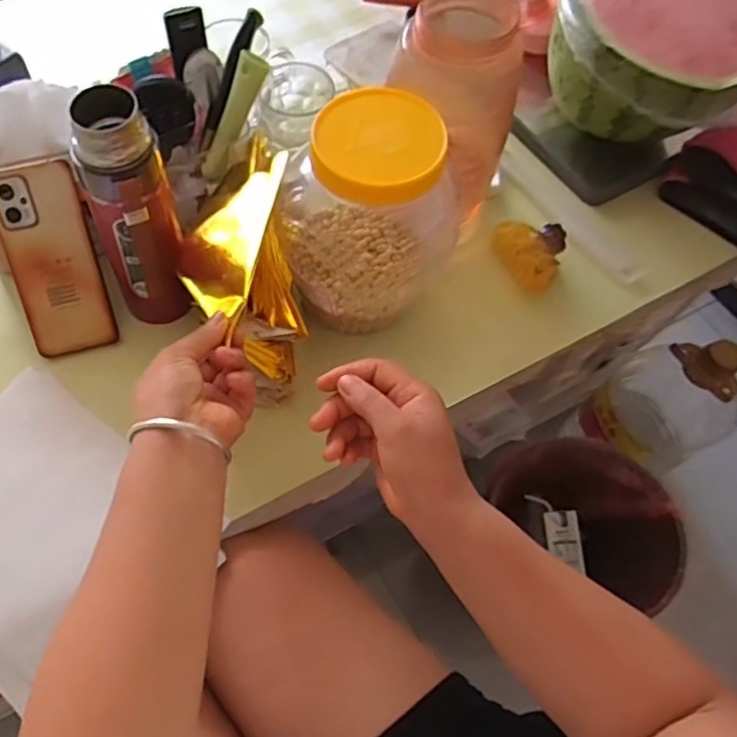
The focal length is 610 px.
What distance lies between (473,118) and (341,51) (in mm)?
302

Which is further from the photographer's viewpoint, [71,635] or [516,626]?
[516,626]

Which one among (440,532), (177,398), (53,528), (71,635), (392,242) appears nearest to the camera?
(71,635)

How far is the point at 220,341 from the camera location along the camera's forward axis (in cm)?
43.0

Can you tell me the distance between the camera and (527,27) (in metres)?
0.755

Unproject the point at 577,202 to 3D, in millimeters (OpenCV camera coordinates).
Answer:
(207, -168, 692)

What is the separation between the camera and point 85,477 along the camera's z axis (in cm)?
50.4

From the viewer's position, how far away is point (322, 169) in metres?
0.445

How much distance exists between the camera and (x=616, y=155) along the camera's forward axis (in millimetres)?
715

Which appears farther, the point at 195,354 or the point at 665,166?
the point at 665,166

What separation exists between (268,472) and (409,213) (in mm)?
277

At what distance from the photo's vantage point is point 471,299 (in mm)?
641

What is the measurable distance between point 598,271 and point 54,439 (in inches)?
21.34

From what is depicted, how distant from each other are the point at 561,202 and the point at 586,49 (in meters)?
0.140

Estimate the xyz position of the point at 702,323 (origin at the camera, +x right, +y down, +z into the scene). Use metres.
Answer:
(0.631, -0.078, 1.319)

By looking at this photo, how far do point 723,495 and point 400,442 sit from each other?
1128 mm

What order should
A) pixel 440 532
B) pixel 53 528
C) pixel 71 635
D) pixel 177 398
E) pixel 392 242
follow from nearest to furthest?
pixel 71 635, pixel 177 398, pixel 440 532, pixel 53 528, pixel 392 242

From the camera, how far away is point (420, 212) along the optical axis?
0.597m

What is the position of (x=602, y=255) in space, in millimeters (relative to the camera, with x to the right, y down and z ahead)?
(222, -108, 659)

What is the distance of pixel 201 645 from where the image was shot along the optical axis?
0.335m

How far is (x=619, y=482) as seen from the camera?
81.9 centimetres

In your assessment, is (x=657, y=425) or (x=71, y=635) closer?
(x=71, y=635)

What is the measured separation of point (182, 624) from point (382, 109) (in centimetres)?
37.6
